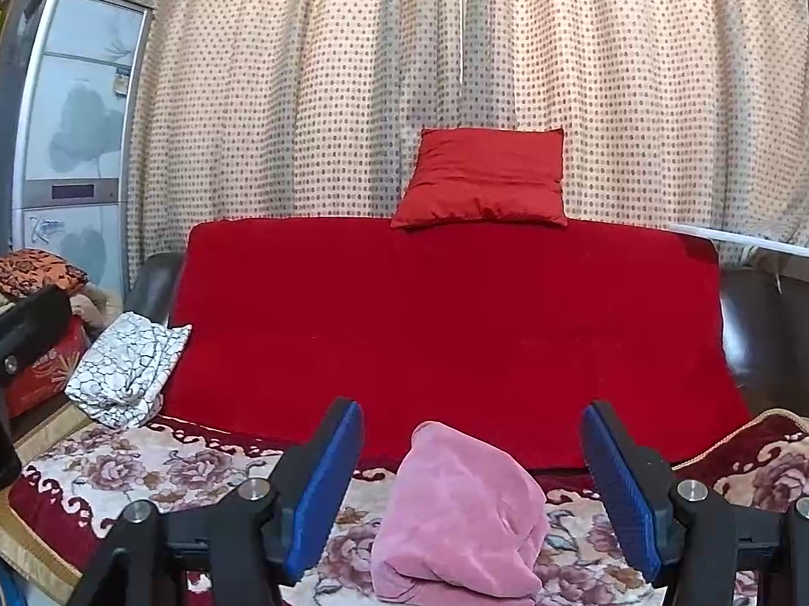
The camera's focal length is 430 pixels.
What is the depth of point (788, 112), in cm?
104.6
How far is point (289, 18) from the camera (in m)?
1.07
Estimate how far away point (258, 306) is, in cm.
94.1
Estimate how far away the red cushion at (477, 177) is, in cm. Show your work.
Real size ≈ 40.0 cm
Endpoints: (409, 179), (562, 176)
Apparent size = sqrt((562 - 409)^2 + (179 - 176)^2) = 153 px
Depth = focal length * real size / apparent size = 430 * 40.0 / 153 = 112.4 cm
